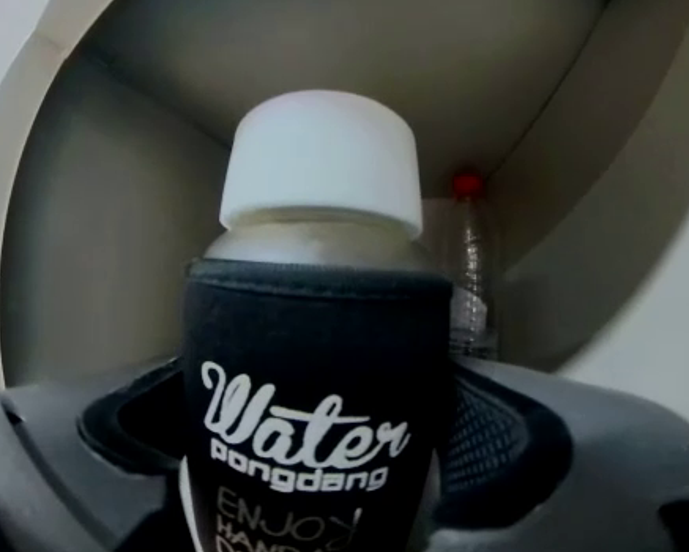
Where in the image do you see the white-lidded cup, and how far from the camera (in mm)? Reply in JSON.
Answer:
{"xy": [320, 365], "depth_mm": 68}

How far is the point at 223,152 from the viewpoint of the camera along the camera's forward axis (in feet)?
0.569

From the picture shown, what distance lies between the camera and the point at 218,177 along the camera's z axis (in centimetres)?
17.3

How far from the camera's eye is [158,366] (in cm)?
9.2

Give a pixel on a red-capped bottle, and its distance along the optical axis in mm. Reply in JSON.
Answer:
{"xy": [472, 257], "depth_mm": 266}

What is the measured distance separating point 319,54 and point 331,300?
12.4 centimetres

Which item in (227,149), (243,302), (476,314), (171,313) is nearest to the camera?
(243,302)

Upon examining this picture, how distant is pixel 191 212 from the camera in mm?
150

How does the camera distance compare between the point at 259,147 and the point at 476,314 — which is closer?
the point at 259,147

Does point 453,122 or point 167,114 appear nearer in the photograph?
point 167,114

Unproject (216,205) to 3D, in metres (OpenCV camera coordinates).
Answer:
(-0.109, -0.059, 0.178)

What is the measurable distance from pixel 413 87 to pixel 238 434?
0.201 meters

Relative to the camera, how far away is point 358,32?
80 millimetres

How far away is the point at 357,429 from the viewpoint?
7.6cm

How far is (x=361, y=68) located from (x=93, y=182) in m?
0.160

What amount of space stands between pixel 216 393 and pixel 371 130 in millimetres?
104

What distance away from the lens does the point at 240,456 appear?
0.074 m

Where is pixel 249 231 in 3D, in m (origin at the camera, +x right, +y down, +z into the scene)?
(-0.037, -0.017, 0.088)

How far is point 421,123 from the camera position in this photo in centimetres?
16.1
